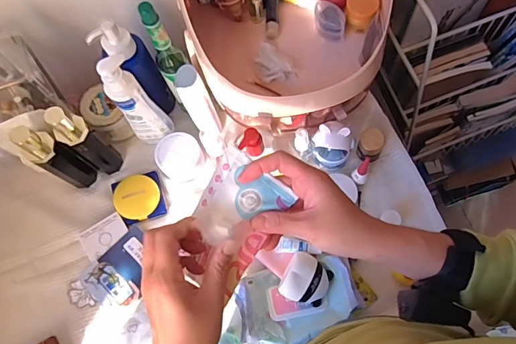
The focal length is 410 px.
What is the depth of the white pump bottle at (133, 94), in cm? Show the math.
Opposite edges: (102, 59), (161, 139)
True size ≈ 15.7 cm
Apparent size = √((161 - 102)² + (139 - 59)²) = 99 px
Distance = focal length × true size / apparent size = 410 × 15.7 / 99 = 65.0 cm
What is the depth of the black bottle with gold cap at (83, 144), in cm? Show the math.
Opposite edges: (44, 111), (121, 166)
True size ≈ 15.2 cm
Apparent size = √((121 - 44)² + (166 - 111)²) = 95 px
Distance = focal length × true size / apparent size = 410 × 15.2 / 95 = 65.6 cm
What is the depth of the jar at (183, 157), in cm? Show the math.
Opposite edges: (154, 157), (206, 157)
True size ≈ 9.2 cm
Apparent size = 206 - 154 = 52 px
Distance = focal length × true size / apparent size = 410 × 9.2 / 52 = 72.5 cm
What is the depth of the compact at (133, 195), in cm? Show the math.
Opposite edges: (112, 198), (161, 198)
True size ≈ 8.5 cm
Apparent size = 161 - 112 = 49 px
Distance = focal length × true size / apparent size = 410 × 8.5 / 49 = 71.1 cm
